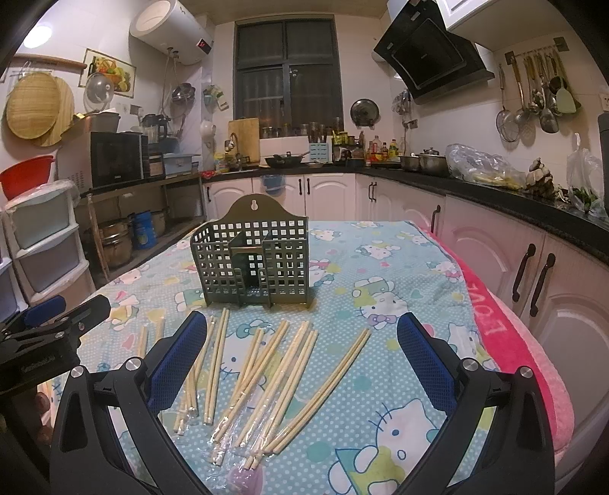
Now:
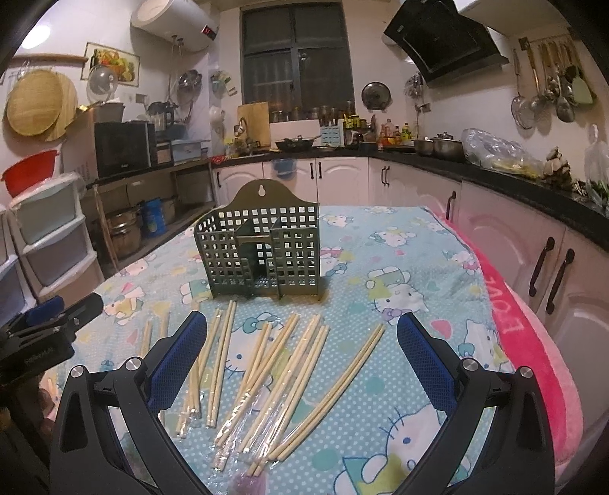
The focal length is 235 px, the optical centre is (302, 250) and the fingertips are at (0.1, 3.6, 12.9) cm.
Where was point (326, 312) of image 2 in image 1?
[314, 319]
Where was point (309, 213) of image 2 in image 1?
[299, 227]
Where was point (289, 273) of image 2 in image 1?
[280, 283]
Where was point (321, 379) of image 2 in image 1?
[311, 378]
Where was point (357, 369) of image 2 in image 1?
[346, 369]
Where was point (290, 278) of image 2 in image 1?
[281, 288]
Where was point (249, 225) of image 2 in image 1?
[242, 238]
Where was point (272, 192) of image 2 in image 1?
[264, 206]
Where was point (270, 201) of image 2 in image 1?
[262, 215]
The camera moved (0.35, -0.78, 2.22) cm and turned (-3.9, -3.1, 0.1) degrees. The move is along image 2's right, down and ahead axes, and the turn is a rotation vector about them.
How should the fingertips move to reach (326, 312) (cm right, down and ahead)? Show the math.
Match in image 1: (314, 319)
Lens distortion: small
With the camera's turn undone = (314, 319) rotated by (3.9, 3.1, -0.1) degrees = (327, 302)
Disparity in y = 302 - 312 = -10 px
Pixels from centre = 302 - 250 = 52 px
Depth = (focal length × move down - pixels from centre × move ahead) / disparity = (235 × (-0.78) - 52 × 2.22) / (-10) = (-183.3 - 115.44) / (-10) = -298.74 / (-10) = 29.9 cm
Right of the camera ≈ 3.1 cm
Down from the camera ≈ 8.2 cm
From the fingertips = (right, down, depth) - fingertips = (3.1, 8.2, 29.9) - (0.1, 3.6, 12.9) = (3.0, 4.6, 17.0) cm
Between the fingers? no
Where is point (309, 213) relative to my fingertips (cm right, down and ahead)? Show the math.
Match in image 1: (299, 227)
Lens distortion: small
With the camera's turn undone = (299, 227) rotated by (3.9, 3.1, -0.1) degrees = (312, 211)
Disparity in x = 312 - 309 = 3 px, too small to triangulate
Estimated depth ≈ 35.4 cm
Right of the camera = (x - centre x) × depth / focal length = (309 - 302) × 35.4 / 235 = 1.1 cm
Down from the camera = (y - centre y) × depth / focal length = (213 - 250) × 35.4 / 235 = -5.6 cm
From the fingertips = (right, down, depth) - fingertips = (1.1, -5.6, 35.4) - (0.1, 3.6, 12.9) = (1.0, -9.2, 22.5) cm
Between the fingers? no
